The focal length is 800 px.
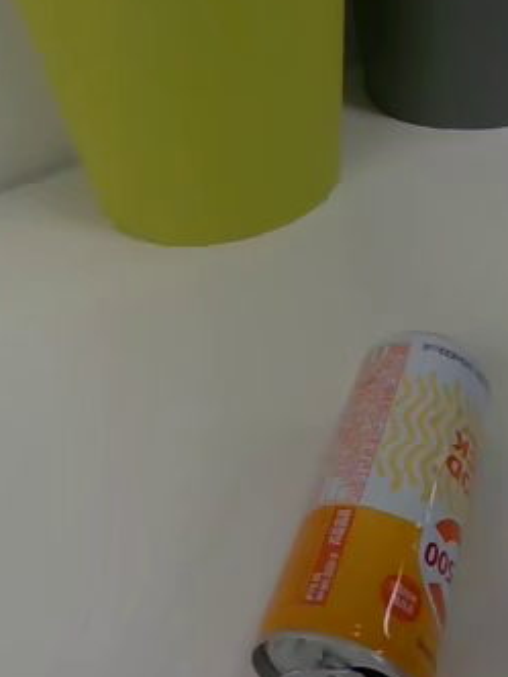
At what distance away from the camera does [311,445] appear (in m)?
0.336

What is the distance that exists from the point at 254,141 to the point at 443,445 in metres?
0.224

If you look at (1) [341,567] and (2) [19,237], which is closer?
(1) [341,567]

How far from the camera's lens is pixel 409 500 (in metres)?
0.251

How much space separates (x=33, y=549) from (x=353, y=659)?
0.144 m

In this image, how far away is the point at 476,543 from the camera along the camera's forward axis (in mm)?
288

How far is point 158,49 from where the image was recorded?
38.7 centimetres

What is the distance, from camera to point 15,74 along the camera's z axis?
53.5 centimetres

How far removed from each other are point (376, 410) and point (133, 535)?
107mm

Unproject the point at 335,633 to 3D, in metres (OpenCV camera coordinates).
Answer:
(0.022, 0.080, 0.219)

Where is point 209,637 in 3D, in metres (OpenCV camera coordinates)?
(-0.015, 0.101, 0.273)

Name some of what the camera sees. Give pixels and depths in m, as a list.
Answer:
- can (384, 529): 0.243 m

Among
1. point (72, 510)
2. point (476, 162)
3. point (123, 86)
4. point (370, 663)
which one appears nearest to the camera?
point (370, 663)

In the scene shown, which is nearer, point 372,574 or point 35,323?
point 372,574

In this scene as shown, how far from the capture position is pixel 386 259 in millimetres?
434

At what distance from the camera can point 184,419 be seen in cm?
36.1

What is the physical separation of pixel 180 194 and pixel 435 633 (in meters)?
0.288

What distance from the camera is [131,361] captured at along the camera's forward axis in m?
0.399
